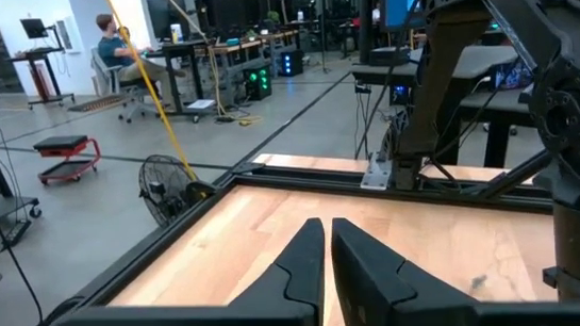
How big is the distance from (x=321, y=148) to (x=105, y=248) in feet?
6.667

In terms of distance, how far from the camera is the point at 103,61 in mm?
4837

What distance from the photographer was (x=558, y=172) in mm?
225

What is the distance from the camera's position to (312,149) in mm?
3376

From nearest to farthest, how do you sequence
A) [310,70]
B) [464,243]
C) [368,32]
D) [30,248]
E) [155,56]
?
[464,243]
[368,32]
[30,248]
[155,56]
[310,70]

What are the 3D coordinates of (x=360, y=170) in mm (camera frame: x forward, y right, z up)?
(804, 164, -19)

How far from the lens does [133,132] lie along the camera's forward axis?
14.660 ft

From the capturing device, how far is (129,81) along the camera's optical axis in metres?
4.785

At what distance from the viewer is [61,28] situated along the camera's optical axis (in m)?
5.725

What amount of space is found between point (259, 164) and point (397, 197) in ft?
1.129

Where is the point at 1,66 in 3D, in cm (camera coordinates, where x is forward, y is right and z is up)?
(572.8, -481.8, 160.7)

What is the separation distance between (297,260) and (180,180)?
1.788m

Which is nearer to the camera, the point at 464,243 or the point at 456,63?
the point at 456,63

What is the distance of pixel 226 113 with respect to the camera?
16.185 feet

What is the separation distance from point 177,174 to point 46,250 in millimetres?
1209

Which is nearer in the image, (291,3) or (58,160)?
(58,160)

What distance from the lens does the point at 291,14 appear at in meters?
6.053

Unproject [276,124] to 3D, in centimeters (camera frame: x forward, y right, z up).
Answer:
(428.1, -17.2, 47.9)

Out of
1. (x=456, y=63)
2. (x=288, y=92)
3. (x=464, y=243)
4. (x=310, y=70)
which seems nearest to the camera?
(x=456, y=63)

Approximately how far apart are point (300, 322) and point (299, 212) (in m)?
0.634

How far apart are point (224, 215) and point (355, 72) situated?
80.9cm

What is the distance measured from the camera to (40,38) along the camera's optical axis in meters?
5.679

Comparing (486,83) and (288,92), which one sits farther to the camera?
(288,92)
